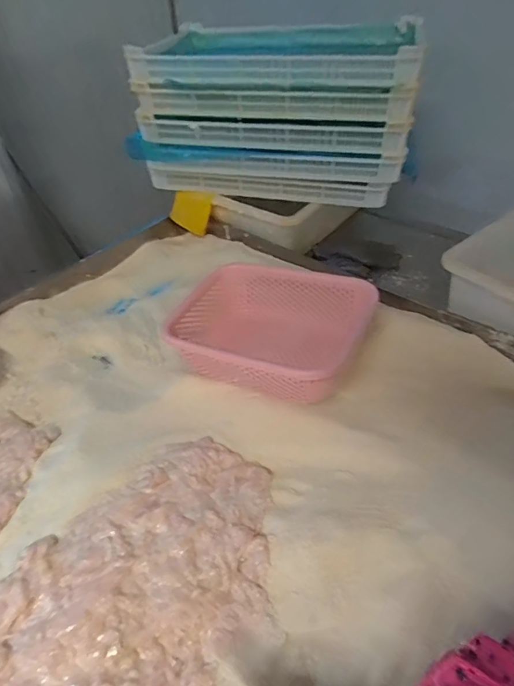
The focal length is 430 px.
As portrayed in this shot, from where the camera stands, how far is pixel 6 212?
5.071 ft

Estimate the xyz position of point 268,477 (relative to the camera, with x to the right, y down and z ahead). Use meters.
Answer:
(0.016, 0.197, 0.625)

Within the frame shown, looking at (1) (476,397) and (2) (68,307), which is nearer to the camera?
(1) (476,397)

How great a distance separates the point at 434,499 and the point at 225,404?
345mm

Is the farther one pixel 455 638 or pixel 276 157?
pixel 276 157

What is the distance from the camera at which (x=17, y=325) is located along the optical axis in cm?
89.1

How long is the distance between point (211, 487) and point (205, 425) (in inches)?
4.81

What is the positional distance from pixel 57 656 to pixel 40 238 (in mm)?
1605

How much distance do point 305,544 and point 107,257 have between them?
0.835 metres

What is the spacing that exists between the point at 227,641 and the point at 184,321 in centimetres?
51.5

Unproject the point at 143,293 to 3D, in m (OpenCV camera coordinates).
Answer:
(-0.281, -0.120, 1.072)

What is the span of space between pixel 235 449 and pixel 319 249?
672 millimetres

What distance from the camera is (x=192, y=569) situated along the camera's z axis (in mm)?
507

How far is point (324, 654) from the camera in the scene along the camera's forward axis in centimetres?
46.7

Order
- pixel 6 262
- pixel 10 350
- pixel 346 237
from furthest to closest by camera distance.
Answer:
1. pixel 6 262
2. pixel 346 237
3. pixel 10 350

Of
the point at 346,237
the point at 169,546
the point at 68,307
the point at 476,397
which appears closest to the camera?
the point at 169,546

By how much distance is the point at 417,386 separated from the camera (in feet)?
2.523

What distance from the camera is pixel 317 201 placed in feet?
3.449

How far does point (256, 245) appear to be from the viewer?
3.563 feet

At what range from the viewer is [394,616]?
0.497 m

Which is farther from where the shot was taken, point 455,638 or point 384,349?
point 384,349

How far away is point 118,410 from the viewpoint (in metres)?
0.729

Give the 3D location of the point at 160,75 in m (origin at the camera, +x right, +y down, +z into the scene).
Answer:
(-0.203, -0.562, 0.933)
